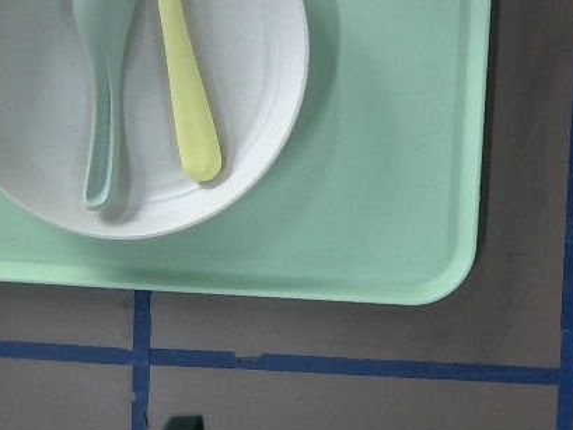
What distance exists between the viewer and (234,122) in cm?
36.2

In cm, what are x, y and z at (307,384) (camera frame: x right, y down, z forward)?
(1.2, 9.7, 37.6)

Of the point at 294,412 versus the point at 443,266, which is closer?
the point at 443,266

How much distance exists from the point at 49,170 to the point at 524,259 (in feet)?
0.891

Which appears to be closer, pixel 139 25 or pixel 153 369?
pixel 139 25

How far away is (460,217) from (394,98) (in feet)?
0.245

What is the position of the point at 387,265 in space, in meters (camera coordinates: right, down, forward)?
(0.056, 0.028, 0.361)

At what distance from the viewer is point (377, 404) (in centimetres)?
37.2

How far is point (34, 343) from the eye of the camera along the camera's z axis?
39.6cm

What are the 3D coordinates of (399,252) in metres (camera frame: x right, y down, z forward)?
(0.063, 0.021, 0.359)

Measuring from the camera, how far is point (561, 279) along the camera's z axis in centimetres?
35.0

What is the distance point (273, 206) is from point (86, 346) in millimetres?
137

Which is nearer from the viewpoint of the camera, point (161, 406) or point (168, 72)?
point (168, 72)

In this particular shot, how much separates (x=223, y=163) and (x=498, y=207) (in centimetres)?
15.4

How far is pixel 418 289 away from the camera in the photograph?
35.4cm

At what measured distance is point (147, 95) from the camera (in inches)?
14.47

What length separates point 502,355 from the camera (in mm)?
359

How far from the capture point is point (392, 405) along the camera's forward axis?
371 millimetres

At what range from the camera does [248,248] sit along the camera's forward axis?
372mm

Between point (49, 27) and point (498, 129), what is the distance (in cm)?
25.3

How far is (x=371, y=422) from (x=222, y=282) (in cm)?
11.7
